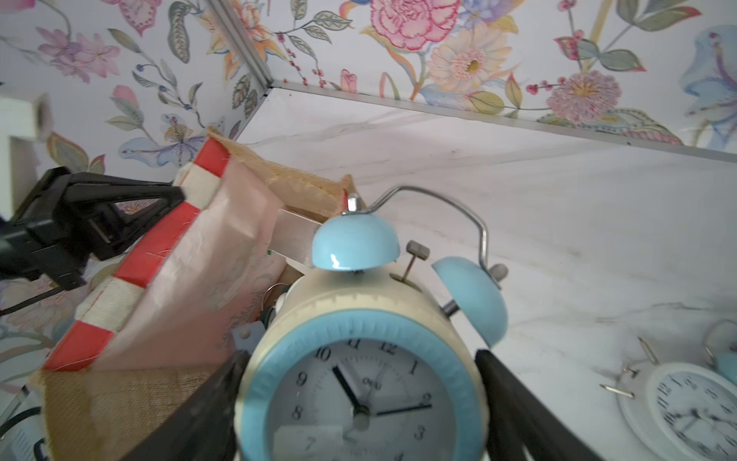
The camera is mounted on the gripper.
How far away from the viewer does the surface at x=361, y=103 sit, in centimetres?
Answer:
Depth: 58.2 centimetres.
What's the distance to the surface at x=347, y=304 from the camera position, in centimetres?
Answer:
Its depth is about 7.4 centimetres.
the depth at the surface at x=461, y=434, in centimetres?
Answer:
The depth is 7.6 centimetres.
